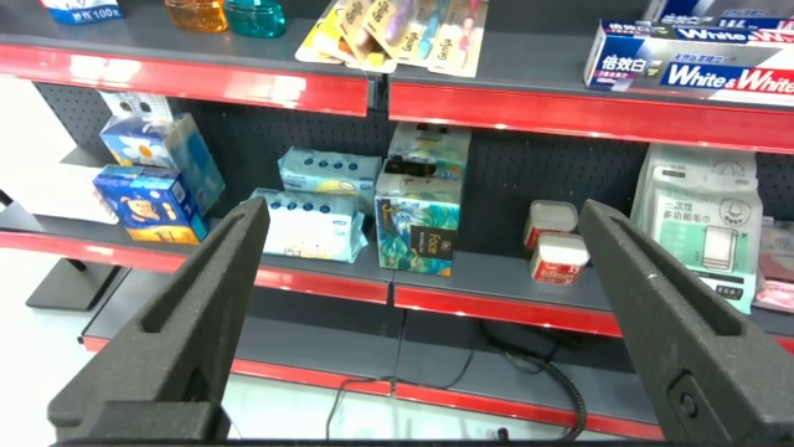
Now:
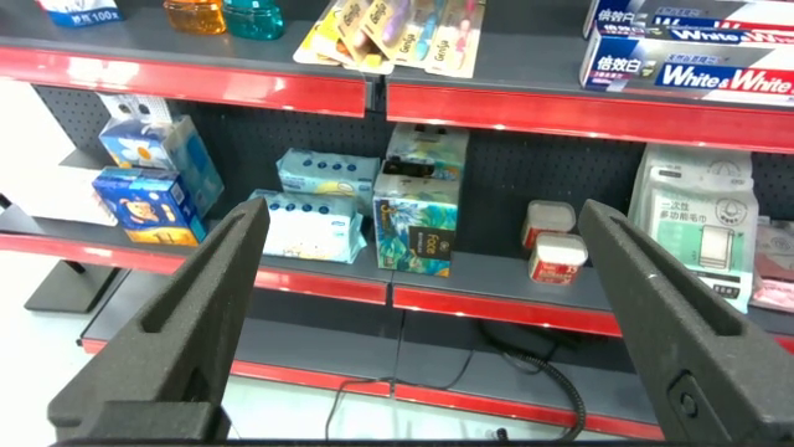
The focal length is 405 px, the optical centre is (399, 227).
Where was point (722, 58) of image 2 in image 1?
[729, 58]
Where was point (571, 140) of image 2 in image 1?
[574, 140]
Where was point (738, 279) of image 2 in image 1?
[742, 280]
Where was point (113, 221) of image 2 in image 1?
[114, 219]
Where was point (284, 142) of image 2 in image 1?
[286, 140]
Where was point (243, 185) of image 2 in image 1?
[245, 184]
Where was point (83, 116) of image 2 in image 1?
[84, 113]
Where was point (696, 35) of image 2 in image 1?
[703, 34]
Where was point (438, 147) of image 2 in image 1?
[440, 146]
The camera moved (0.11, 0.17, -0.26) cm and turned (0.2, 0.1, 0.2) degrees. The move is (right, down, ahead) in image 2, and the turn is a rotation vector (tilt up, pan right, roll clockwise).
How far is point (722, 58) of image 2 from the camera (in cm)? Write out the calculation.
In image 1: (729, 58)
Lens distortion: small
Without the rotation = (729, 58) rotated by (-0.2, -0.1, -0.2) degrees = (727, 59)
Parallax in x = 727 - 722 = 5 px, too small to triangulate
Depth by eye ≈ 38.8 cm
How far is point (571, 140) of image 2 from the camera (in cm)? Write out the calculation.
In image 1: (574, 140)
Lens distortion: small
Without the rotation = (574, 140) rotated by (-0.2, -0.1, -0.2) degrees = (573, 141)
Parallax in x = 573 - 571 = 2 px, too small to triangulate
Depth by eye ≈ 74.6 cm
